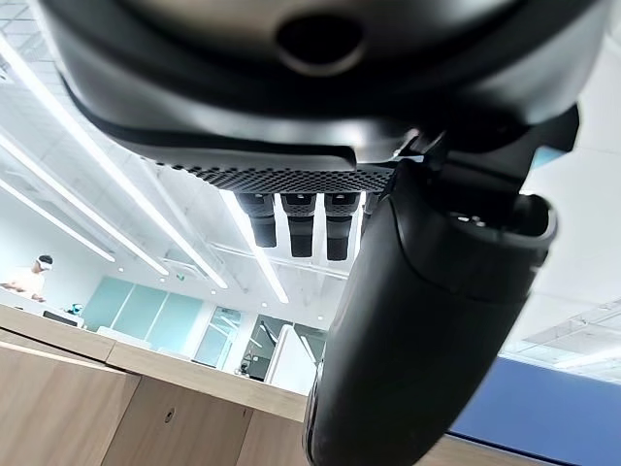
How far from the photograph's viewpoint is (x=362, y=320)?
65 millimetres

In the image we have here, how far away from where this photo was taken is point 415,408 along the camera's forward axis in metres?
0.067

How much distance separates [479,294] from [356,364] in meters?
0.031

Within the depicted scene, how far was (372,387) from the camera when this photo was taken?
0.067 metres

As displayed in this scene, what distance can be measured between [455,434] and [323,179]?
8.79 inches

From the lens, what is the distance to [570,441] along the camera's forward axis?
208 mm

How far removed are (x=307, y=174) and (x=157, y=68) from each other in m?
0.045

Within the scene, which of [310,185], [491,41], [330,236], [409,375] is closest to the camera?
[491,41]

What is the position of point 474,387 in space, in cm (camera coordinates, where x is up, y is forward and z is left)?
(-3.2, 6.5, -3.3)

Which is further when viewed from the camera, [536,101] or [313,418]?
[313,418]

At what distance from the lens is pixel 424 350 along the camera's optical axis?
6.3 cm

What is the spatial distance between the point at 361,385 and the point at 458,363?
0.022 m

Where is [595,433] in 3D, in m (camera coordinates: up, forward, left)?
(-0.136, 0.208, -0.194)

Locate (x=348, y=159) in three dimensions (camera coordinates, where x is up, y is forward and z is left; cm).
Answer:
(1.8, 6.2, -0.5)

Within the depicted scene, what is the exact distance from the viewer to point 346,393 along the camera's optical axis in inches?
2.75

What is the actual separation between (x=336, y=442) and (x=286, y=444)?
0.497m

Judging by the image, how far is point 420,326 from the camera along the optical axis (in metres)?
0.061

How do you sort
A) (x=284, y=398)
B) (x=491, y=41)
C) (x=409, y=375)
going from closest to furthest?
(x=491, y=41) < (x=409, y=375) < (x=284, y=398)

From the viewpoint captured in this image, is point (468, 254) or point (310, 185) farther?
point (310, 185)

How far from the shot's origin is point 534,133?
5.4 cm

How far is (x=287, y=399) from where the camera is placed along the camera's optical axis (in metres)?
0.212
